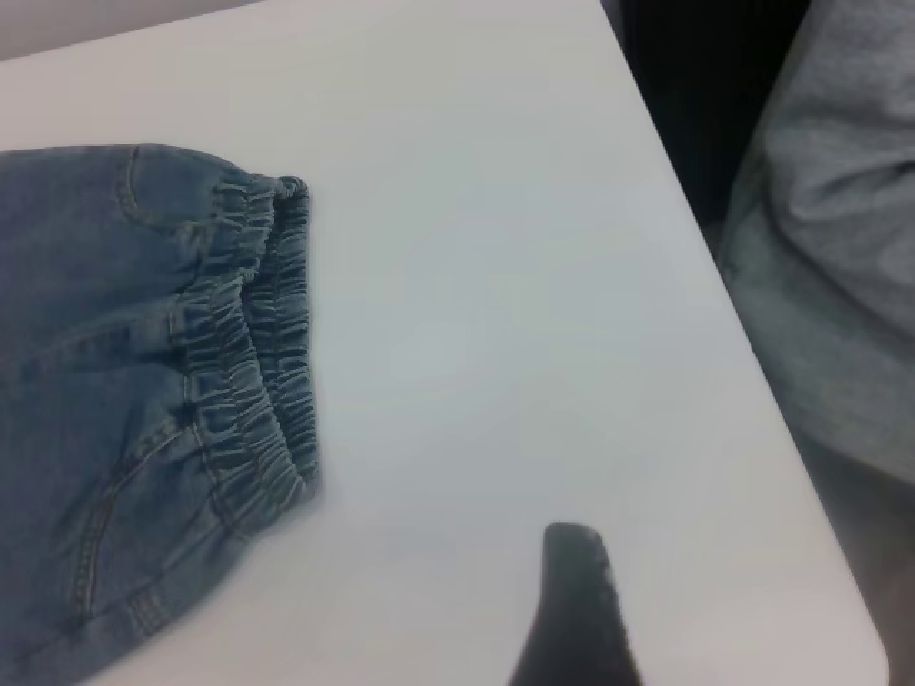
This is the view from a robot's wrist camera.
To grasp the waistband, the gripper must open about 67 mm.
